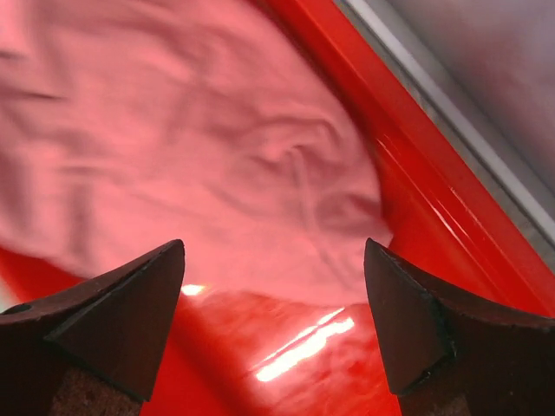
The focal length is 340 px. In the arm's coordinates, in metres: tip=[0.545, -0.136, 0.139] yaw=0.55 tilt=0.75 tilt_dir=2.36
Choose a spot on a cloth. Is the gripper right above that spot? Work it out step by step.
Cloth: pixel (160, 121)
Going straight down, the gripper lands at: (306, 214)
Gap right in the image ≈ -0.095 m
Gap up in the image ≈ 0.063 m
Image right, in the arm's axes = (cos(yaw), sin(yaw)) = (cos(0.55), sin(0.55)) = (0.853, 0.523)
Image up, in the arm's axes = (-sin(yaw), cos(yaw)) = (-0.523, 0.853)
Move = gap right × image right + gap up × image up = -0.095 × (0.853, 0.523) + 0.063 × (-0.523, 0.853) = (-0.114, 0.004) m
New position = tip + move = (0.545, -0.136) + (-0.114, 0.004) = (0.431, -0.132) m
Distance to move = √((-0.114)² + 0.004²) = 0.114 m
Lined up (within 0.02 m)? 0.114 ≥ 0.02, so no
